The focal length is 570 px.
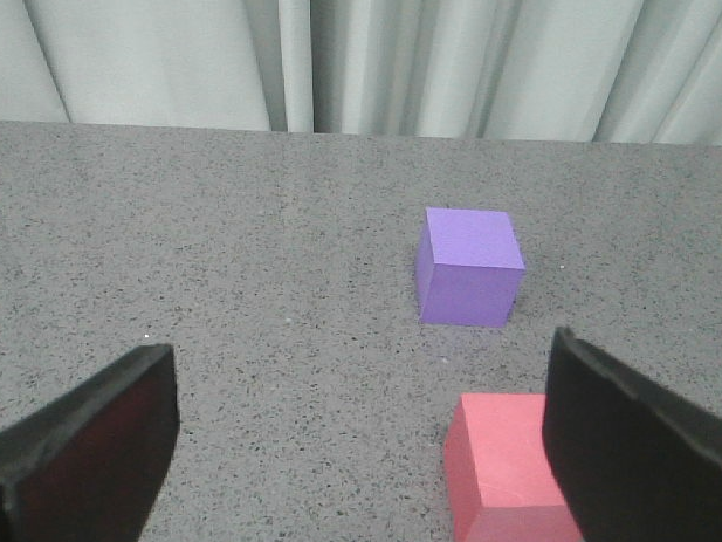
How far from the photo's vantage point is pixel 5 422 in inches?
13.32

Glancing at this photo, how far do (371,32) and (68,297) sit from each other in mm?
356

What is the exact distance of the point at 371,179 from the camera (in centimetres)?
54.0

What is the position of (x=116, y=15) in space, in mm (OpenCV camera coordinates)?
(-220, -229, 509)

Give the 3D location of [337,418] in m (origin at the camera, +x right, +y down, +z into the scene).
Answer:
(-0.014, 0.090, 0.356)

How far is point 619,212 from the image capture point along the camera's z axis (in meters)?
0.532

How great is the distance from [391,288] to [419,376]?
0.081m

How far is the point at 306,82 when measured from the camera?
0.571m

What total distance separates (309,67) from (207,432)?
37.2 centimetres

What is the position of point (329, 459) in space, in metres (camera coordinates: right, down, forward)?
(-0.018, 0.108, 0.337)

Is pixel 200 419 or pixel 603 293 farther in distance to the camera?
pixel 603 293

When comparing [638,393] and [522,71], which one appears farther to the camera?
[522,71]

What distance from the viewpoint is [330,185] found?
0.529 meters

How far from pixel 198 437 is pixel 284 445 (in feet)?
0.166

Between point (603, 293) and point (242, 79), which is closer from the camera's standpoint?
point (603, 293)

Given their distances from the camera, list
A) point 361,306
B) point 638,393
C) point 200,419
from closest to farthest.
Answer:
point 638,393 < point 200,419 < point 361,306

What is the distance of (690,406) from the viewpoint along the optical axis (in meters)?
0.079

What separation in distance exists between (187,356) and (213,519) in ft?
0.358

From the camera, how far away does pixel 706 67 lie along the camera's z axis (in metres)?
0.567

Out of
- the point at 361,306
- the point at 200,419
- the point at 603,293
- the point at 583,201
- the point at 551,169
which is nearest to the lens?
the point at 200,419

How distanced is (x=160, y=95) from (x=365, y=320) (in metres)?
0.325

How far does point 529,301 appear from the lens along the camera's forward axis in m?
0.440

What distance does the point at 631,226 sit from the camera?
20.43 inches
